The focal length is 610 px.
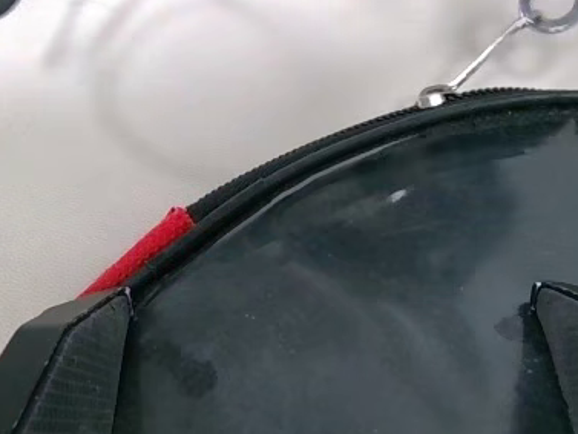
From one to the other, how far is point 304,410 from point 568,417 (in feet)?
0.14

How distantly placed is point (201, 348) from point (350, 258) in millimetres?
31

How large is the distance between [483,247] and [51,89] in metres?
0.11

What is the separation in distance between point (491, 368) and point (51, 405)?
0.07 meters

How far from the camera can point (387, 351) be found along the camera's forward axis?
0.326ft

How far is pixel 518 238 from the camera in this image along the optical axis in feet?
0.37

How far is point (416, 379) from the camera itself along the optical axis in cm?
9.7

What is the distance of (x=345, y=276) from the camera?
10.5 cm

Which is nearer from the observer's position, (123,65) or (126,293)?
(126,293)

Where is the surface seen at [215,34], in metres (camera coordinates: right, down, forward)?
(-0.020, -0.049, 0.166)

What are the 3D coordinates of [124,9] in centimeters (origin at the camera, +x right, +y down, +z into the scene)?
(-4.5, -5.7, 17.0)

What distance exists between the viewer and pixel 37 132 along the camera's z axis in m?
0.14

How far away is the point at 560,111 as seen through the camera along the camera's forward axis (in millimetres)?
129

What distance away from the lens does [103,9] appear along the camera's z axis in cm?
16.9

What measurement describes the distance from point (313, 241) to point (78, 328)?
1.81 inches

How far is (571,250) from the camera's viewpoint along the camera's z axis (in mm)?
113

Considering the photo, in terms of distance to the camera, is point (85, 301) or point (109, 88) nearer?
point (85, 301)

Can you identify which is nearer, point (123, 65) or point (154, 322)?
point (154, 322)

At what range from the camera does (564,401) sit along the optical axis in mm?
96

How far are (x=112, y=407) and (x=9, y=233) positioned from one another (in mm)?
56

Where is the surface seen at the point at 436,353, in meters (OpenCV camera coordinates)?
(0.024, 0.023, 0.100)
